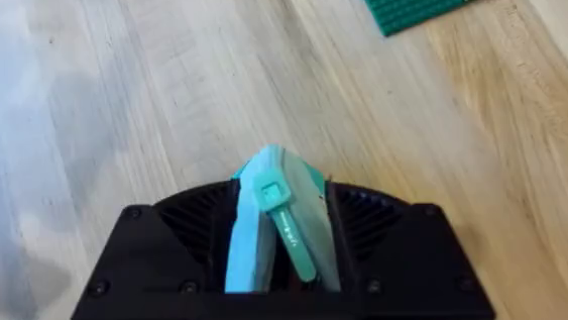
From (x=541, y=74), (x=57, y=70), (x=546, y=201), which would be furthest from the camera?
(x=57, y=70)

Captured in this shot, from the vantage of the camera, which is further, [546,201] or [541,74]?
[541,74]

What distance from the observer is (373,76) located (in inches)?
11.88

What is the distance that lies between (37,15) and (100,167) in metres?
0.160

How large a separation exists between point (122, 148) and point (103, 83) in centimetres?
6.2

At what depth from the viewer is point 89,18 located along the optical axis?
1.073 ft

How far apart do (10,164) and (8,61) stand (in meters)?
0.095

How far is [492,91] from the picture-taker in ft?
0.965

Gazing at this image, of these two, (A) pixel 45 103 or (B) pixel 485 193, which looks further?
(A) pixel 45 103

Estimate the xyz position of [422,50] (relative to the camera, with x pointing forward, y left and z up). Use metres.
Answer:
(0.305, -0.114, 0.090)

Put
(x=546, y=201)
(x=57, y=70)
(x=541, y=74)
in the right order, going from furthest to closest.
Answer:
(x=57, y=70) → (x=541, y=74) → (x=546, y=201)

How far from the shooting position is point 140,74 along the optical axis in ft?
1.027

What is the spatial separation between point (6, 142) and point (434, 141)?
35.0 centimetres

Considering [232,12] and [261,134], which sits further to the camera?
[232,12]

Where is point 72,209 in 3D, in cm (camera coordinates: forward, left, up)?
(29.1, 16.8, -3.9)

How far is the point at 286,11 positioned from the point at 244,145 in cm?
12.4

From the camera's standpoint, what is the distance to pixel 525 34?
0.303m

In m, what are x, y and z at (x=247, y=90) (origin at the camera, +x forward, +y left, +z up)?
(0.305, 0.030, 0.058)

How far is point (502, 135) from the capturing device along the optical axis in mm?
286

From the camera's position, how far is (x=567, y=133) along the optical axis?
11.20 inches

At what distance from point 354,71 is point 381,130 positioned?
5.5cm

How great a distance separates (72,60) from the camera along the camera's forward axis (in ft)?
1.047

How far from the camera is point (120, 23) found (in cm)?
32.4
